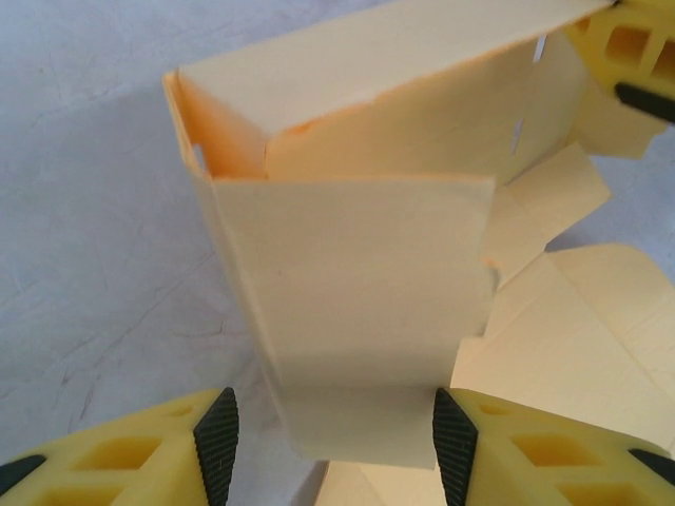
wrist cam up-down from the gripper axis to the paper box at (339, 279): 3.7 cm up
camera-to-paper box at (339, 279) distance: 7.1 cm
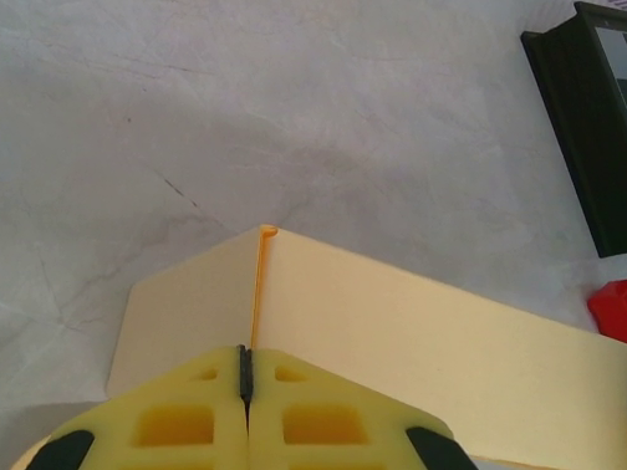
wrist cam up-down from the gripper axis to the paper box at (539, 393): 2.8 cm down
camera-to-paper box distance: 12.4 cm
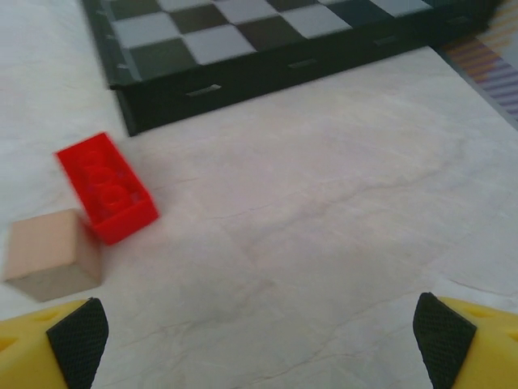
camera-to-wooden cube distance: 13.6 cm
